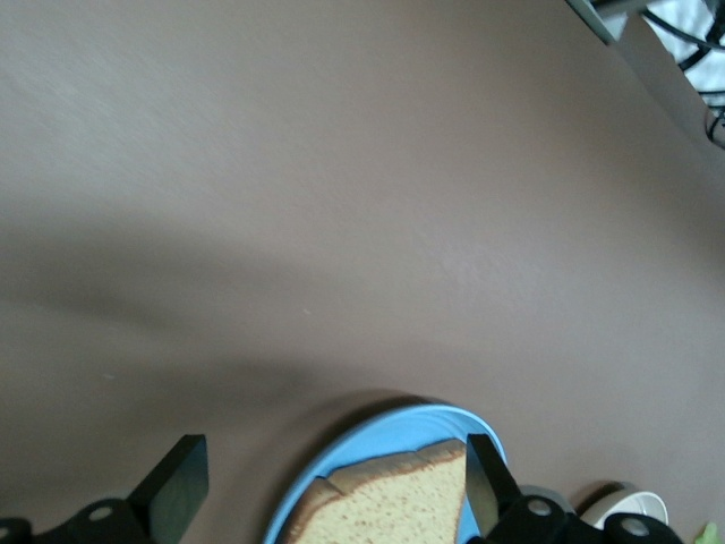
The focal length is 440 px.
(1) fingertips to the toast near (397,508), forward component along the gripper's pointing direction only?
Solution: 119 mm.
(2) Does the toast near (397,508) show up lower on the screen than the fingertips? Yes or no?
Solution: Yes.
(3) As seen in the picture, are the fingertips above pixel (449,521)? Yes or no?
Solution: Yes.
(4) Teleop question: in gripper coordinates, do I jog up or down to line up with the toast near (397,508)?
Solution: Down.
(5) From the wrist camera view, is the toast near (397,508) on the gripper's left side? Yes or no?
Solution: No.
